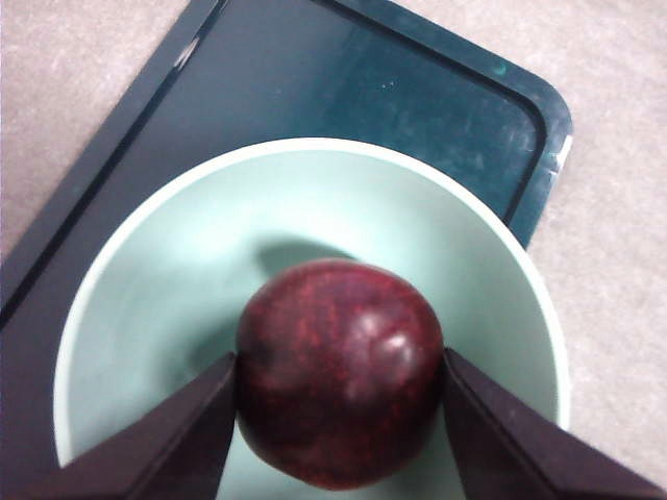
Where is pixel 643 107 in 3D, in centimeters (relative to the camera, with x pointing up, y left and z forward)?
(6.3, -13.4, 21.1)

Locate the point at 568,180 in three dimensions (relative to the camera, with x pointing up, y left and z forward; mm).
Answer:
(29, -95, 199)

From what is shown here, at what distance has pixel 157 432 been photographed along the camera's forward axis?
3.30 inches

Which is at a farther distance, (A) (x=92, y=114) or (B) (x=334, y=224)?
(A) (x=92, y=114)

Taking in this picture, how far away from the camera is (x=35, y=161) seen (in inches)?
7.24

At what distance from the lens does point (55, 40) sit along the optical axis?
0.648ft

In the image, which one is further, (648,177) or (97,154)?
(648,177)

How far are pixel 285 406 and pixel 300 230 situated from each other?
0.215 feet

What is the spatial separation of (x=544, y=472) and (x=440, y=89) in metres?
0.165

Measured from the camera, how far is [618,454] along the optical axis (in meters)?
0.175

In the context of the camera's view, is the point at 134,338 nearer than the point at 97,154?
Yes

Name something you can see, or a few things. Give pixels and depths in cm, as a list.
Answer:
- plum [340, 401]: 10.7 cm
- pale green bowl [177, 271]: 14.2 cm

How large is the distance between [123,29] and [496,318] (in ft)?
0.619

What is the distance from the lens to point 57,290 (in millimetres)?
170

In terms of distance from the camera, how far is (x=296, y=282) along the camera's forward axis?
4.72 inches

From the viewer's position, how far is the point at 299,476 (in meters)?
0.114

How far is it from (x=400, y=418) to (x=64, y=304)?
12.9 cm

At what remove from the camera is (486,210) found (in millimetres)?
129
